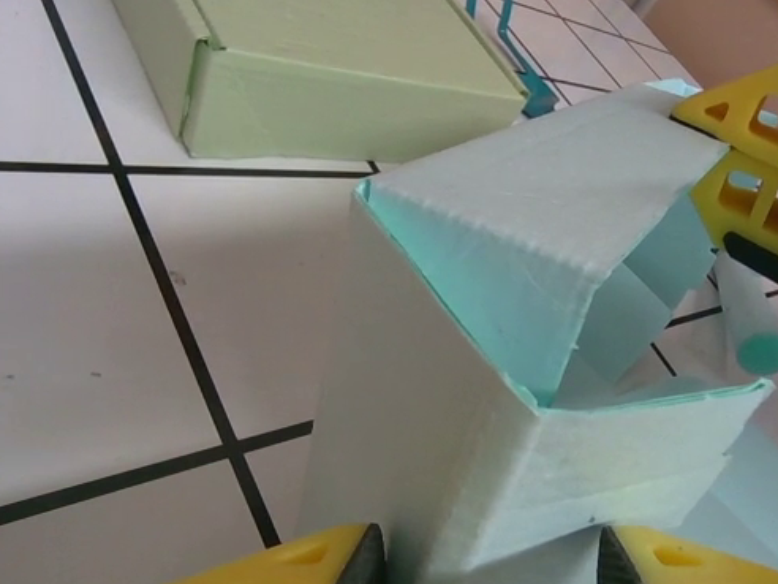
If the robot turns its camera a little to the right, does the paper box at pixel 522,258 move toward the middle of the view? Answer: yes
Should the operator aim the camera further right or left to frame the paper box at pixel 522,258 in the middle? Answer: right
